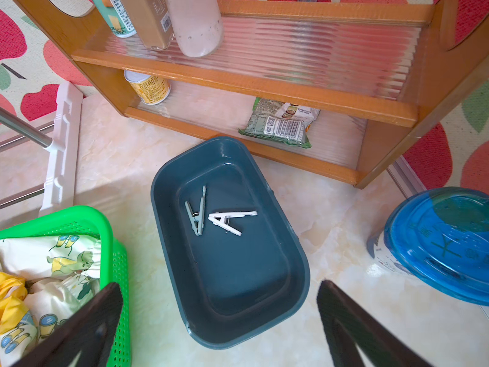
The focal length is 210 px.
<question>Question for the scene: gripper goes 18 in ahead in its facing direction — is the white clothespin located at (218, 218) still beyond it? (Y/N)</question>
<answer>N</answer>
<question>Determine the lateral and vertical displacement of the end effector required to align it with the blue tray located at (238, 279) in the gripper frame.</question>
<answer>right by 3.1 cm / down by 17.7 cm</answer>
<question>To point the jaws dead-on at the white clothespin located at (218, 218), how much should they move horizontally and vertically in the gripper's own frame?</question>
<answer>right by 0.1 cm / down by 12.3 cm</answer>
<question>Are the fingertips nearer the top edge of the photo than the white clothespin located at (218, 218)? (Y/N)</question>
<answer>N</answer>
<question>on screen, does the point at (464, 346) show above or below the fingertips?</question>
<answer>below</answer>
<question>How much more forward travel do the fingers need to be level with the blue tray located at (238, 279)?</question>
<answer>14.8 cm</answer>
